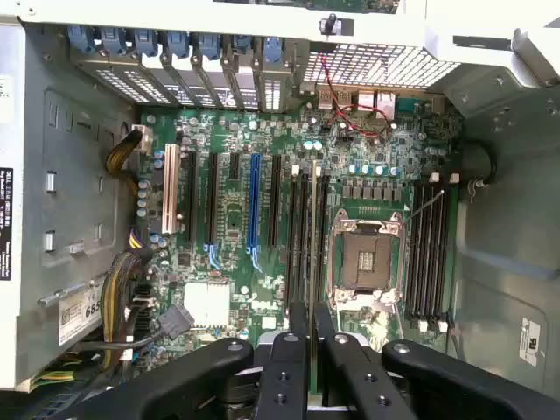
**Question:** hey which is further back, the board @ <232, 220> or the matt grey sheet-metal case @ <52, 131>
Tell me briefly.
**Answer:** The board.

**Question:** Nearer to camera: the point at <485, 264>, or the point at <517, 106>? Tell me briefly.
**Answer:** Going with the point at <517, 106>.

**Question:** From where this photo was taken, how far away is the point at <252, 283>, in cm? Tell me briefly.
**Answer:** Approximately 34.5 centimeters.

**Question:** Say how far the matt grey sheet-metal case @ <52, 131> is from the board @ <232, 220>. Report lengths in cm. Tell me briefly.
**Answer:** Best guess: 17.0 centimeters.

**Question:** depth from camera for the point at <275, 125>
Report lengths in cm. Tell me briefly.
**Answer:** 34.0 centimeters or so.

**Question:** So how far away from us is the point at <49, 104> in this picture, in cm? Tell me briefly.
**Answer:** Roughly 21.2 centimeters.

